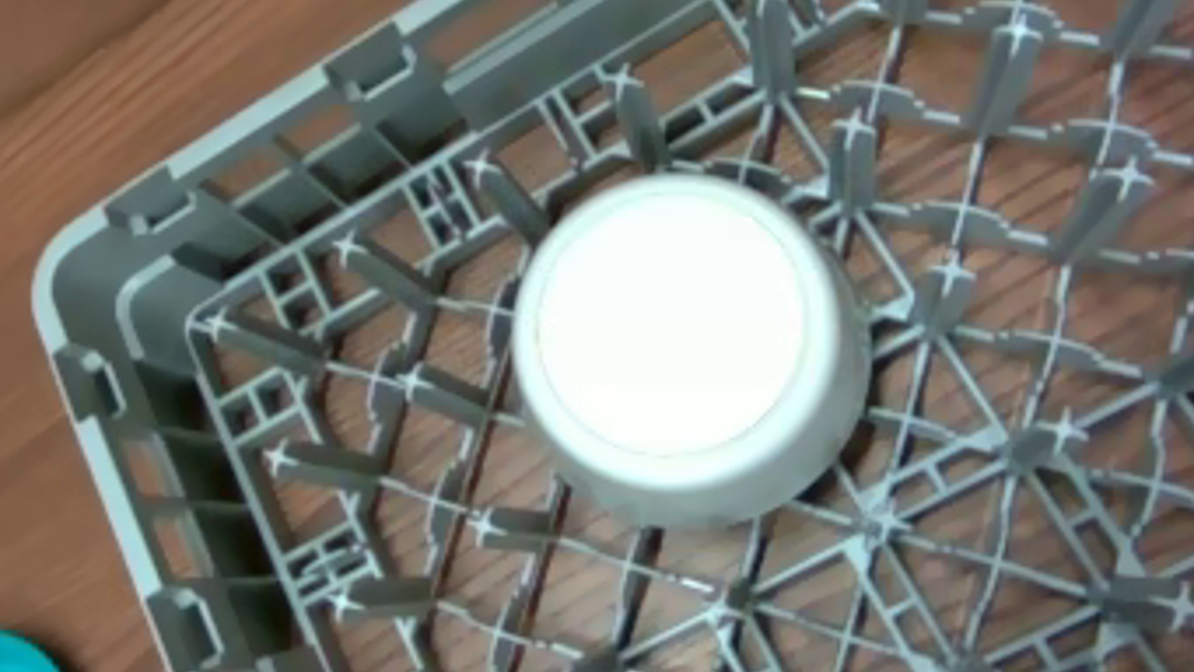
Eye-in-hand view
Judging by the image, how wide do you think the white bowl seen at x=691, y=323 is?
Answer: 109 millimeters.
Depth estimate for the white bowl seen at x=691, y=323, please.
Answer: 339 millimeters.
